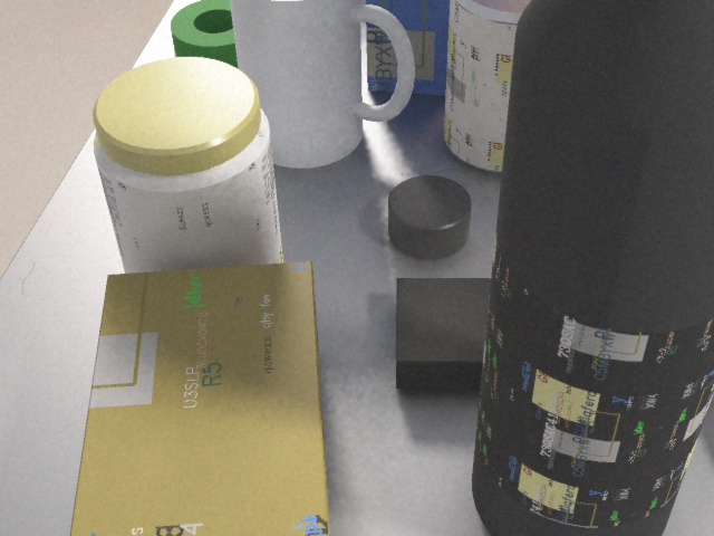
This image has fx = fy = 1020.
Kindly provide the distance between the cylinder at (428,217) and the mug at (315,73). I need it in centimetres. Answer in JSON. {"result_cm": 10.7}
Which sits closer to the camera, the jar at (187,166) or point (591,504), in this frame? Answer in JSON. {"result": "point (591,504)"}
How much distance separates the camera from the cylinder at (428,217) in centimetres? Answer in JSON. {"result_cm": 55.7}
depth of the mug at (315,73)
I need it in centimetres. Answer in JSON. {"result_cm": 58.1}
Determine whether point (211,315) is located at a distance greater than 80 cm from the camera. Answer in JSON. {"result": false}
